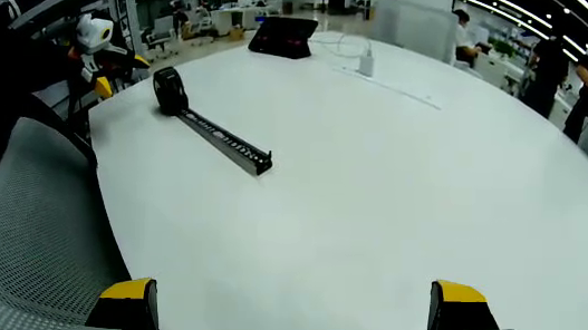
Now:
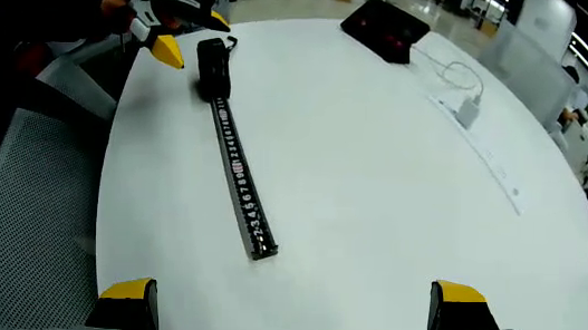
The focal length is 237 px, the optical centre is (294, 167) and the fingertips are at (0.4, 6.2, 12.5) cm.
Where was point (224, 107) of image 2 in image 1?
[189, 112]
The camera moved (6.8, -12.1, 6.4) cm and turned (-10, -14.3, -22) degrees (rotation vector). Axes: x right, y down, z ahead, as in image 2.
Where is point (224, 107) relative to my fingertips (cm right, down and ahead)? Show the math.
Match in image 1: (189, 112)
Lens distortion: too large to triangulate
Depth by eye ≈ 32.3 cm
Right of the camera ≈ -9.9 cm
Down from the camera ≈ -8.6 cm
From the fingertips = (right, down, depth) - fingertips = (-9.9, -8.6, 32.3) - (0.4, 6.2, 12.5) = (-10.3, -14.8, 19.8) cm
If I closed now, would that point be between the fingertips? no
